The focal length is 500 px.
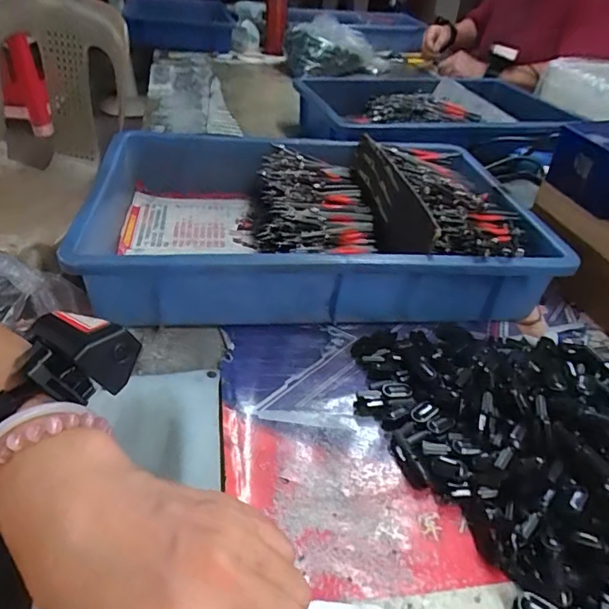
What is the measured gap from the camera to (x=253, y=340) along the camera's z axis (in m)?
0.428

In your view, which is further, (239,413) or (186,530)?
(239,413)

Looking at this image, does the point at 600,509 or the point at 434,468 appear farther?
the point at 434,468

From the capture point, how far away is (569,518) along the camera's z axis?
287mm

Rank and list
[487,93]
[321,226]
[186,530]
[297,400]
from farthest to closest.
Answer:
[487,93], [321,226], [297,400], [186,530]

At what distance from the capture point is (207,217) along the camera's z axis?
23.61 inches

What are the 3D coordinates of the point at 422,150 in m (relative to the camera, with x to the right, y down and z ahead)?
(0.153, -0.198, 0.639)

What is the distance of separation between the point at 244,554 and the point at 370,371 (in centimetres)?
23.6

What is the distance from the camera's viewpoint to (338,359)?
0.422m

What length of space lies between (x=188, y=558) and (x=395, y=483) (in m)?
0.185

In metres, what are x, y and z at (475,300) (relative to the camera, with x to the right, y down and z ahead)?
(0.156, -0.004, 0.452)

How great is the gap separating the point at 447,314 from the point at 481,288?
0.136 ft

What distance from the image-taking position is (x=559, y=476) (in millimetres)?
304

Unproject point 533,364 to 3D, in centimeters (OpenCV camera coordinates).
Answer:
(17.5, 4.6, 37.9)

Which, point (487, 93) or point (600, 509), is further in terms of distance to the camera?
point (487, 93)

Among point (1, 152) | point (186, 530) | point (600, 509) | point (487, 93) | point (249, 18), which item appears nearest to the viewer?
point (186, 530)

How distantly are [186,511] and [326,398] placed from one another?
19.8cm

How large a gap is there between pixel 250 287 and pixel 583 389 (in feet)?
0.859

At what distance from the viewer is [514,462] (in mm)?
314

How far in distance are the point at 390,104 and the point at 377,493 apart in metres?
0.757

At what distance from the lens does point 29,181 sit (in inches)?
50.58

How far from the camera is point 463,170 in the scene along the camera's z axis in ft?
2.033

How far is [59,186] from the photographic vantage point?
1.281m
